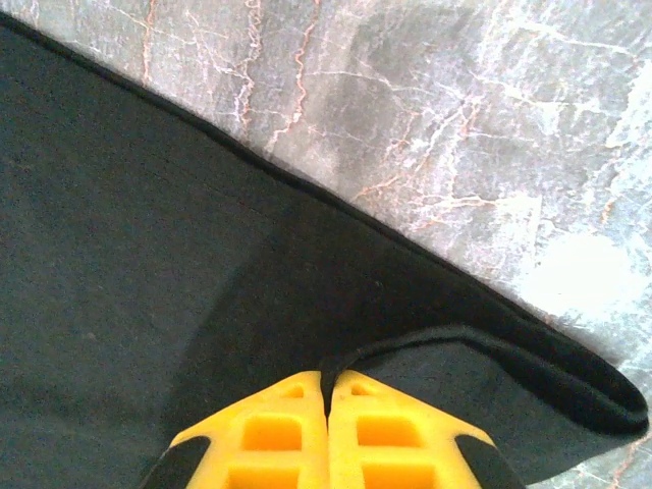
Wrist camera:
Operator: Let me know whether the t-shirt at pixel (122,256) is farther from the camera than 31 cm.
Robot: nope
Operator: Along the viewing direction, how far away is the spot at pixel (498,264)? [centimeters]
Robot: 12.2
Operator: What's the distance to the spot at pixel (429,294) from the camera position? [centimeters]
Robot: 12.7
